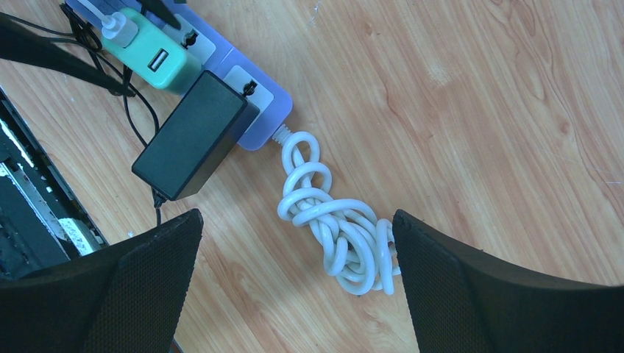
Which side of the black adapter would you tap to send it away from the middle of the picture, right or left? right
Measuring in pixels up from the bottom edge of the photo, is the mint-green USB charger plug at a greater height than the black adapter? yes
